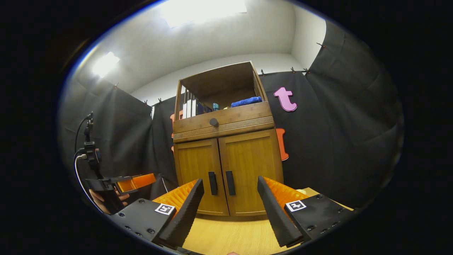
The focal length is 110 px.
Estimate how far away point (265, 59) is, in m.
1.83
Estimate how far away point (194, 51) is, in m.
1.67
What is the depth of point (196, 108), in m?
0.76
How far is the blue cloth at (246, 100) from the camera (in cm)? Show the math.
True size ≈ 17.8 cm
Edges: (231, 104), (261, 98)
Size in the image = √((261 − 231)² + (104 − 98)²) = 31 px
Distance = focal length × true size / size in the image = 110 × 17.8 / 31 = 63.2 cm
